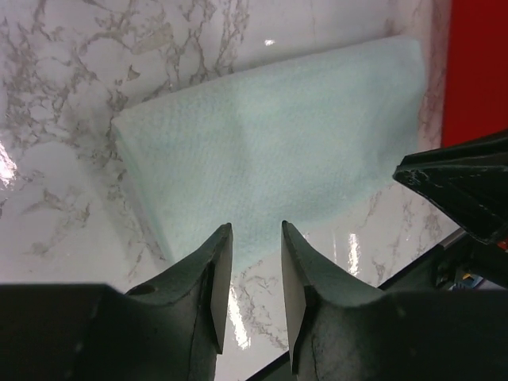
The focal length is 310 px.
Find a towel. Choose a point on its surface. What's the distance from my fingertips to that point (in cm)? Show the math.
Where the fingertips would meet: pixel (255, 230), depth: about 14.9 cm
Towel: pixel (291, 140), depth: about 21.8 cm
Ahead = object depth - fingertip depth = 21.8 - 14.9 = 6.9 cm
Right of the fingertips: about 2.5 cm
Down from the fingertips: about -5.4 cm
Straight-line distance = sqrt(ahead^2 + right^2 + down^2) = sqrt(6.9^2 + 2.5^2 + (-5.4)^2) = 9.1 cm
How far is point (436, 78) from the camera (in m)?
0.31
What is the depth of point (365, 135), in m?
0.26
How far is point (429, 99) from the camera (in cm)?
31.5
